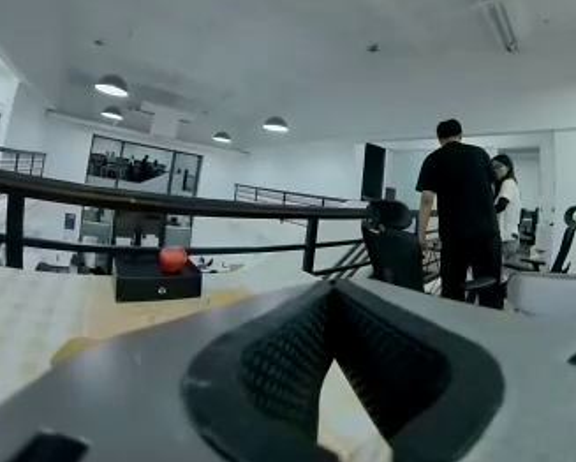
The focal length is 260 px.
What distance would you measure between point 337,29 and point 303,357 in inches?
165.42

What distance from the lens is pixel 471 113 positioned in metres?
3.195

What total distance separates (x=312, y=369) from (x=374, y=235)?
1380mm

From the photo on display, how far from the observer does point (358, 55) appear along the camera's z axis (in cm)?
363.5

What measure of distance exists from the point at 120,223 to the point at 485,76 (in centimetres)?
837.0

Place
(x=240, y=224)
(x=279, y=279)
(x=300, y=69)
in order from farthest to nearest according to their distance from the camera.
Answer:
1. (x=240, y=224)
2. (x=300, y=69)
3. (x=279, y=279)

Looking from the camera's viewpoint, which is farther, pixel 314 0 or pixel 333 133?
pixel 333 133

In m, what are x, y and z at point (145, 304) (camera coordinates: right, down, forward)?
(-0.386, 0.212, 0.723)

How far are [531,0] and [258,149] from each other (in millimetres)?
6054

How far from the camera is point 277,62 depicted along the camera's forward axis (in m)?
4.073

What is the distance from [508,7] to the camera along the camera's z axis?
169.0 centimetres

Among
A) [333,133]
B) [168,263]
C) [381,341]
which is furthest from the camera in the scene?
[333,133]

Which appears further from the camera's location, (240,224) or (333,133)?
(240,224)

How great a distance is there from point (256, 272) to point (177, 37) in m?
4.260

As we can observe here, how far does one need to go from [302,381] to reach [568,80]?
4.687m

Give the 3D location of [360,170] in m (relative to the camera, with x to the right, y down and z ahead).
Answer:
(1.501, -1.231, 5.303)

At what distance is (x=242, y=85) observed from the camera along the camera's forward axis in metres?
4.956

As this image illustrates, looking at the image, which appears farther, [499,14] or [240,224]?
[240,224]

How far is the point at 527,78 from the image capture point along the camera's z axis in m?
2.445

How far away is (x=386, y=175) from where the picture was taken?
5744 millimetres

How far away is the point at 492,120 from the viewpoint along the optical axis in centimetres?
300.0

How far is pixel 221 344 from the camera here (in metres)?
0.077

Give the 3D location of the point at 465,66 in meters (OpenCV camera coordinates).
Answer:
(2.790, -2.445, 3.020)
